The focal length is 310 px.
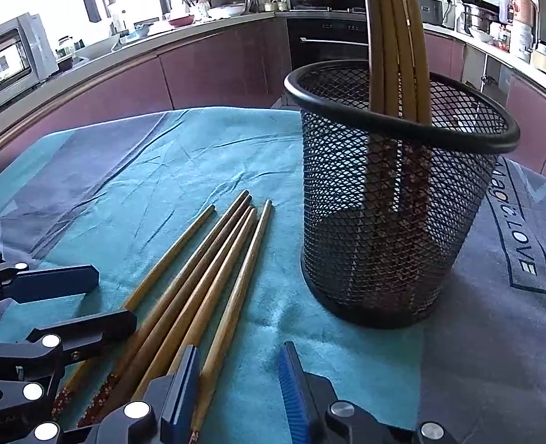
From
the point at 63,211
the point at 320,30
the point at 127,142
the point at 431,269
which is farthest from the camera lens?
the point at 320,30

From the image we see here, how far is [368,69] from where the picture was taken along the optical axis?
127 millimetres

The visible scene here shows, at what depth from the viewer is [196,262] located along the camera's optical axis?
0.162 m

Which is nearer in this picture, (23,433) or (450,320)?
(23,433)

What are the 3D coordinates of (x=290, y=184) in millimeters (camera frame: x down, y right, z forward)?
(-27, 13, 215)

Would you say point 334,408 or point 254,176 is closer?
point 334,408

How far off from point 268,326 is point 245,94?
175.7cm

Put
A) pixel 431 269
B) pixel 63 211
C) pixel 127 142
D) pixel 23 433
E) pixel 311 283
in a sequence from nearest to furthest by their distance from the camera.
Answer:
pixel 23 433 → pixel 431 269 → pixel 311 283 → pixel 63 211 → pixel 127 142

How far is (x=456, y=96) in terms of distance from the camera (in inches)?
4.43

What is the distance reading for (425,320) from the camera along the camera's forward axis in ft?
0.420

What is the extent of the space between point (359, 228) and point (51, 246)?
0.217 m

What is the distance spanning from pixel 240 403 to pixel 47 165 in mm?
373

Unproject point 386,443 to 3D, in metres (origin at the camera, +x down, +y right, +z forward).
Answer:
(0.056, 0.032, 0.061)

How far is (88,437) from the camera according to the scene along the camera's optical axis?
0.165 feet

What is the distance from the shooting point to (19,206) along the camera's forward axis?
0.246 meters

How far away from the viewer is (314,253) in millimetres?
134

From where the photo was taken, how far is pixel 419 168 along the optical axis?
0.260 ft

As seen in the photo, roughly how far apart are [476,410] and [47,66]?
111.4 centimetres

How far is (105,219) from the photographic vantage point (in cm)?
20.4

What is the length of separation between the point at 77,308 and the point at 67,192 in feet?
0.514

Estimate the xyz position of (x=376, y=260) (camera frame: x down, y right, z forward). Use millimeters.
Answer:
(13, 38, 108)

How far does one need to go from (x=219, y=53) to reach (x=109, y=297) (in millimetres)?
1450

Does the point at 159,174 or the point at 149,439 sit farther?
the point at 159,174
